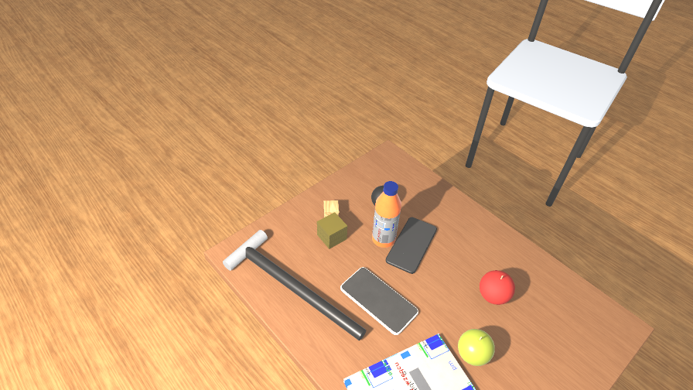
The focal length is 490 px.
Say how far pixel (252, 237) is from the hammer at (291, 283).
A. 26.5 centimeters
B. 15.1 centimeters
B
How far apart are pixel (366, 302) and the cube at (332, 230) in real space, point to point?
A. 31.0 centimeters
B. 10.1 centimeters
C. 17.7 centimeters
C
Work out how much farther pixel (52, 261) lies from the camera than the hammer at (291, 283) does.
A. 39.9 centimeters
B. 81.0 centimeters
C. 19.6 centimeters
B
